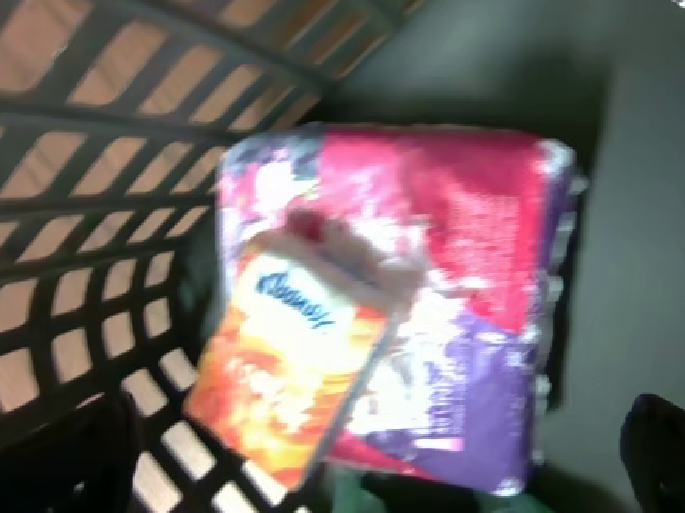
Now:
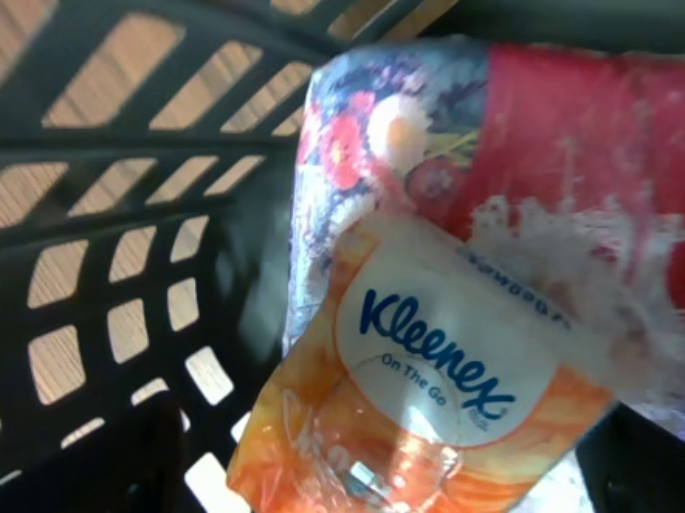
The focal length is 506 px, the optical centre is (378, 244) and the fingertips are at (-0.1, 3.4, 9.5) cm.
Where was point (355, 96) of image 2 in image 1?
[250, 164]
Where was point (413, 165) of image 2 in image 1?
[286, 201]
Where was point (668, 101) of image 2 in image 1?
[416, 153]
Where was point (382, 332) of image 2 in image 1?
[268, 293]
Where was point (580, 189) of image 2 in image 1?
[375, 206]
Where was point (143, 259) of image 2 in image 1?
[127, 283]
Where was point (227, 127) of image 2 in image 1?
[176, 189]
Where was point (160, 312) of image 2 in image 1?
[141, 322]
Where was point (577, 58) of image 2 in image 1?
[367, 135]
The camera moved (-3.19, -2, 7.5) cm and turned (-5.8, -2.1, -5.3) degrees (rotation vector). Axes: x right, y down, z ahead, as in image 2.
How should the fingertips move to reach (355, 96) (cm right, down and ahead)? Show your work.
Match in image 1: (250, 164)
Lens distortion: small
Without the rotation = (250, 164) rotated by (5.8, 2.1, 5.3) degrees = (277, 101)
Shift in x = 277 - 355 = -78 px
Pixels from centre = 277 - 378 = -101 px
Depth = (focal length × move right - pixels from centre × move ahead) / shift = (506 × (-3.19) - (-101) × 7.5) / (-78) = (-1614.14 - (-757.5)) / (-78) = -856.64 / (-78) = 11.0 cm
Right of the camera = (x - centre x) × depth / focal length = (355 - 378) × 11.0 / 506 = -0.5 cm
Down from the camera = (y - centre y) × depth / focal length = (96 - 244) × 11.0 / 506 = -3.2 cm
From the fingertips = (right, down, depth) - fingertips = (-0.5, -3.2, 11.0) - (-0.1, 3.4, 9.5) = (-0.4, -6.6, 1.5) cm
Between the fingers? no
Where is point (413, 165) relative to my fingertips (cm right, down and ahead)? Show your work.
Match in image 1: (286, 201)
Lens distortion: small
Without the rotation = (286, 201) rotated by (5.8, 2.1, 5.3) degrees = (311, 142)
Shift in x = 311 - 413 = -102 px
Pixels from centre = 311 - 378 = -67 px
Depth = (focal length × move right - pixels from centre × move ahead) / shift = (506 × (-3.19) - (-67) × 7.5) / (-102) = (-1614.14 - (-502.5)) / (-102) = -1111.64 / (-102) = 10.9 cm
Right of the camera = (x - centre x) × depth / focal length = (413 - 378) × 10.9 / 506 = 0.8 cm
Down from the camera = (y - centre y) × depth / focal length = (165 - 244) × 10.9 / 506 = -1.7 cm
From the fingertips = (right, down, depth) - fingertips = (0.8, -1.7, 10.9) - (-0.1, 3.4, 9.5) = (0.9, -5.1, 1.4) cm
Between the fingers? no
